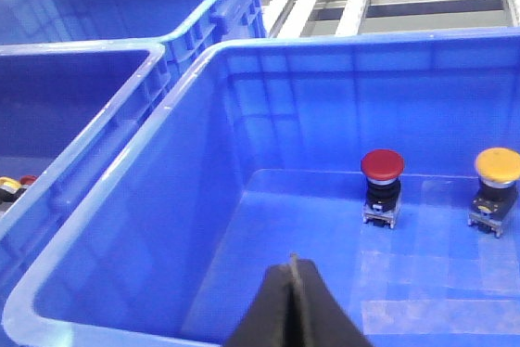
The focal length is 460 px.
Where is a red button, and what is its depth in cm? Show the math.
Pixel: (383, 164)
Endpoints: (361, 165), (403, 165)
Size in the image = 403 - 361 = 42 px
Real size ≈ 3.6 cm
Distance = focal length · real size / size in the image = 460 · 3.6 / 42 = 39.4 cm
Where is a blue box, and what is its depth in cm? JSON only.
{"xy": [243, 161], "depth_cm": 51.7}
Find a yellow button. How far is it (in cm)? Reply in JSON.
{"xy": [500, 164], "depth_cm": 38.0}
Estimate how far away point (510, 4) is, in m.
0.836
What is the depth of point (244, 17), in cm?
66.4
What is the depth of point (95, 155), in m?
0.366
